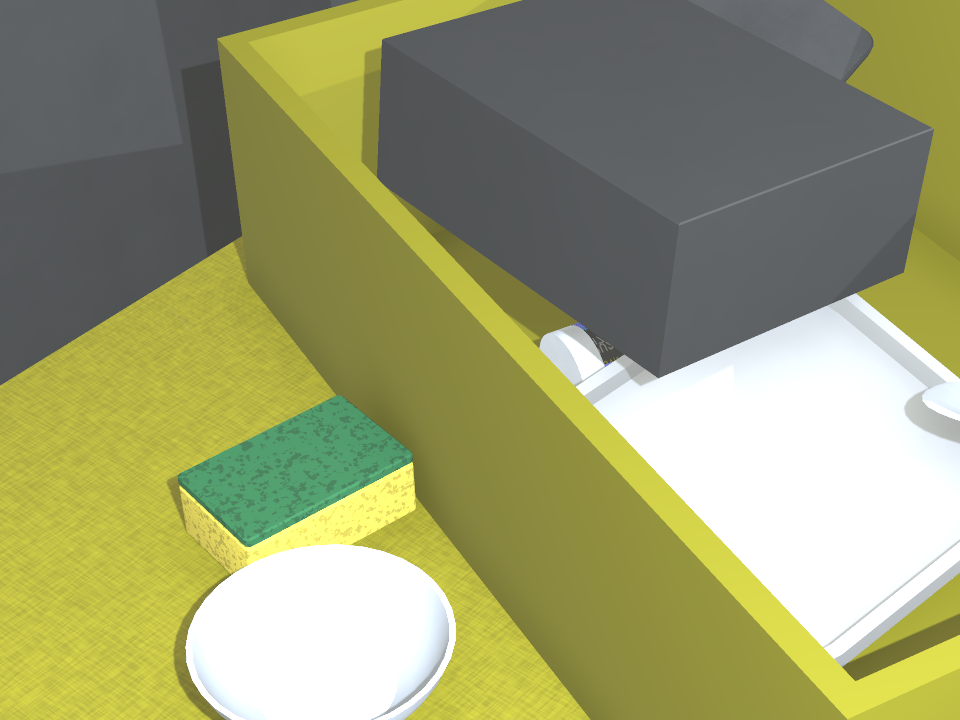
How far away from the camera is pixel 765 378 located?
3.485 feet

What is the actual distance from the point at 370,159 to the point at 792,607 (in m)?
0.409

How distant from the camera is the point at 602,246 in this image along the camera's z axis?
99.6cm

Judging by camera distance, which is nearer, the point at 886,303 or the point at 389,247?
the point at 389,247

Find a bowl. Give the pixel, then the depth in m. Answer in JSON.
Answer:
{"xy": [321, 637], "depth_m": 0.988}

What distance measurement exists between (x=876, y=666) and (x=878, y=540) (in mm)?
70

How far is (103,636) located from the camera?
100.0 centimetres

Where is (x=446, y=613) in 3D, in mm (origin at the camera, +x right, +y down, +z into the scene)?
(-16, 120, 950)

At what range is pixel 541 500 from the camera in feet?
2.994

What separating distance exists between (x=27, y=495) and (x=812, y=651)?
50.9cm

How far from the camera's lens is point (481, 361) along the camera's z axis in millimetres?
926

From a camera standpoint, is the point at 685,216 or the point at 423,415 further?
the point at 423,415

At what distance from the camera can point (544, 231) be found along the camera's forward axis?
103.0 centimetres

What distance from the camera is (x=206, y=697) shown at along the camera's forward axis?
911mm

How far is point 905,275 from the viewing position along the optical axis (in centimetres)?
122.0

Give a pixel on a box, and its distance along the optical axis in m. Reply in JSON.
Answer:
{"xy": [650, 168], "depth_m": 0.988}

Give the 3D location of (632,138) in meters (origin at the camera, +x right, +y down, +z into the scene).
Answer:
(0.077, -0.112, 1.013)

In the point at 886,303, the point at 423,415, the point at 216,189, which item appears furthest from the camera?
the point at 216,189

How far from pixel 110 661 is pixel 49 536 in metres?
0.104
